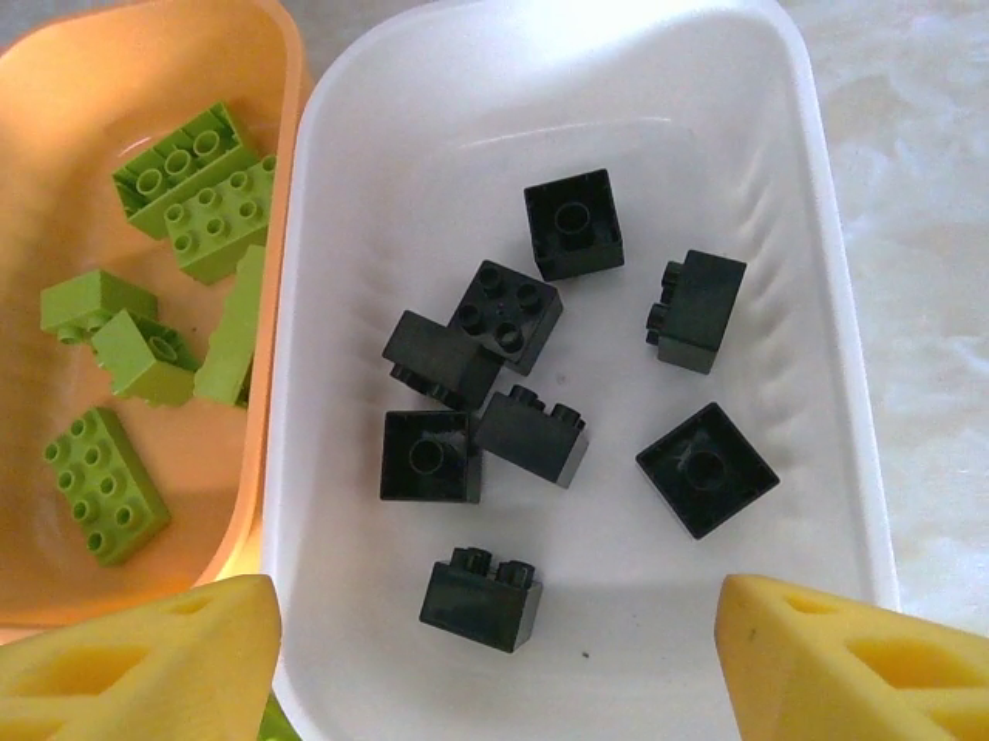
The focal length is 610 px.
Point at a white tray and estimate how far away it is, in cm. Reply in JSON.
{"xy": [465, 104], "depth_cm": 24.5}
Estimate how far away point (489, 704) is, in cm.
20.4
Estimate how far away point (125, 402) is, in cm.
27.4
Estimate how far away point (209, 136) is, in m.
0.275
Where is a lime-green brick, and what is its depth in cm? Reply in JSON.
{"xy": [118, 508], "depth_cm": 24.5}
